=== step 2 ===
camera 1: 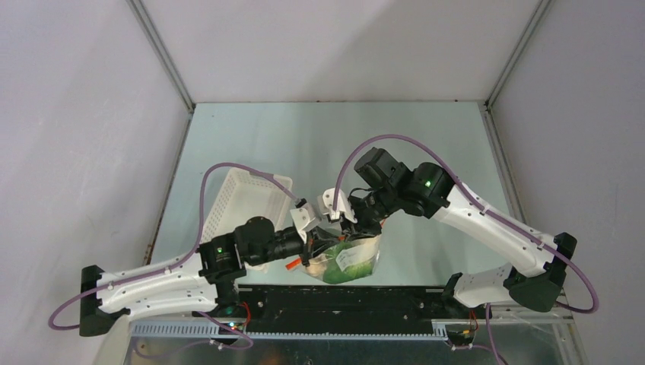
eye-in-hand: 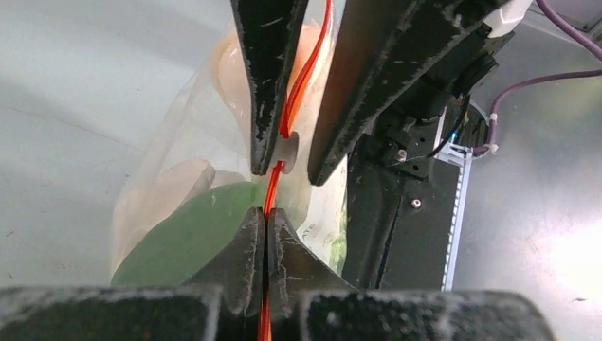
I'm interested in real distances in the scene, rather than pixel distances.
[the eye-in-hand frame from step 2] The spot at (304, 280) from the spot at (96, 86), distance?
41.8 cm
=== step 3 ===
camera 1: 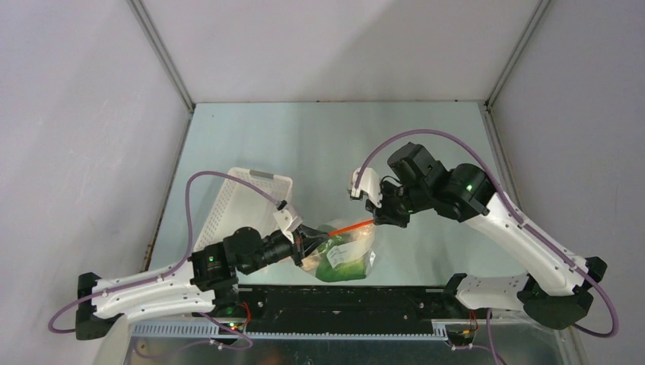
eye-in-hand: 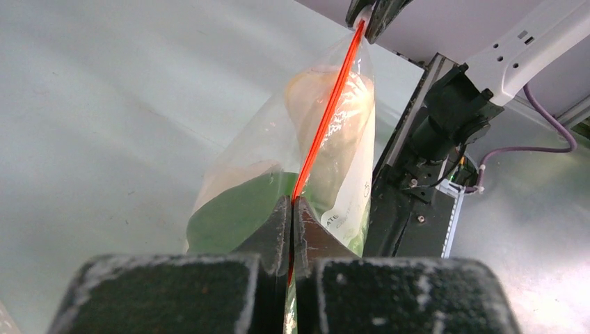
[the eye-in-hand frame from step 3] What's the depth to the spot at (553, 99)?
61.1 cm
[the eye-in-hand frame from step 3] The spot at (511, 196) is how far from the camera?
48.9 cm
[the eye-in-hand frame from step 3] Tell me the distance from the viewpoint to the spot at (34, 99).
40.0 cm
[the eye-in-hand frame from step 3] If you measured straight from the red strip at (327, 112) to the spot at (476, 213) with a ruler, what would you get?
39.8 cm
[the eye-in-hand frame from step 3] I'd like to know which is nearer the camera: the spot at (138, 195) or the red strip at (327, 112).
The red strip at (327, 112)
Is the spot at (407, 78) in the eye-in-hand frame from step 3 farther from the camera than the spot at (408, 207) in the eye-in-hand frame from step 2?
Yes
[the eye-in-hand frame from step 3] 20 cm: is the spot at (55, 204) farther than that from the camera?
Yes
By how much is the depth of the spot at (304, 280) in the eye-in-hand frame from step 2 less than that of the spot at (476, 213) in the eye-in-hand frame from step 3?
37.1 cm
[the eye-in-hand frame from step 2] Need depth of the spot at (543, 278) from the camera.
42.9 cm
